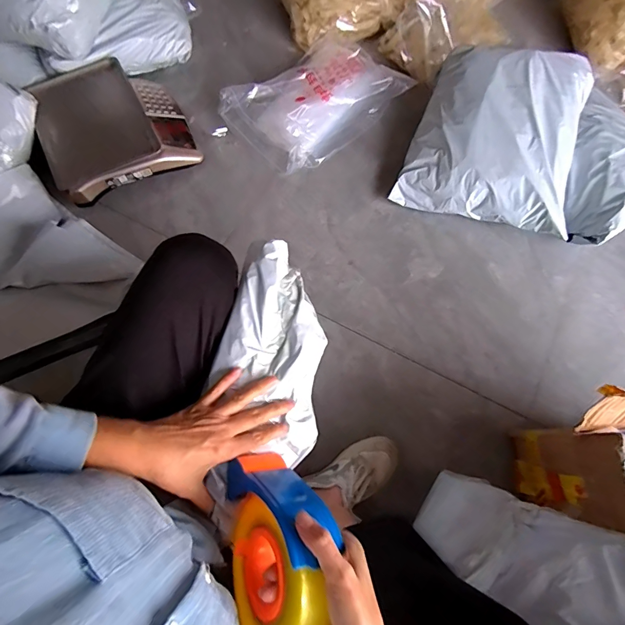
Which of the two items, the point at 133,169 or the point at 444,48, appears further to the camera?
the point at 444,48

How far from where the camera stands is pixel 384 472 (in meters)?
0.712

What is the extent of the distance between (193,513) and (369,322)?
558mm

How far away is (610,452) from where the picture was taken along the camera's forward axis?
501 millimetres

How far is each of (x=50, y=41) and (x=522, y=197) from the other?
1095mm

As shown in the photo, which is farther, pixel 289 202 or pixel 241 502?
pixel 289 202

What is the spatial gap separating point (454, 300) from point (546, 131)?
0.417 m

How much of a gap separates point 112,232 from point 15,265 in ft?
0.722

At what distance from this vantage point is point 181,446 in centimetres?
37.5

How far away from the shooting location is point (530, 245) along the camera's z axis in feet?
3.032

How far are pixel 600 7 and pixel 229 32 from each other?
1.027 meters

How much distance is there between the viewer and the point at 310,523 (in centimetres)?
32.5

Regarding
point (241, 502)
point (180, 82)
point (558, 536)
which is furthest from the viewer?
point (180, 82)

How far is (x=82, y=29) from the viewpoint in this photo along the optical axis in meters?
0.847

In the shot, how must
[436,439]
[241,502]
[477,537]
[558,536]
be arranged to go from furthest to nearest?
[436,439] → [477,537] → [558,536] → [241,502]

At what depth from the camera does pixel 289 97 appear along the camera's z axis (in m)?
0.965

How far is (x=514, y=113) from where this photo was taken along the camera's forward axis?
2.726 ft

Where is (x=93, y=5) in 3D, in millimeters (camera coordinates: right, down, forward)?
(-492, -690, 848)

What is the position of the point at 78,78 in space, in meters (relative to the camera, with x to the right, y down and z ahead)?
(-0.561, -0.561, 0.906)

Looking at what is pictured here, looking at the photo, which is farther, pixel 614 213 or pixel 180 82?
pixel 180 82

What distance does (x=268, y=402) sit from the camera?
44.3 centimetres

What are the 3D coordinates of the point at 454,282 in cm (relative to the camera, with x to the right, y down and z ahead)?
(33.5, -6.9, 88.7)

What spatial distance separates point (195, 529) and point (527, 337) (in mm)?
803
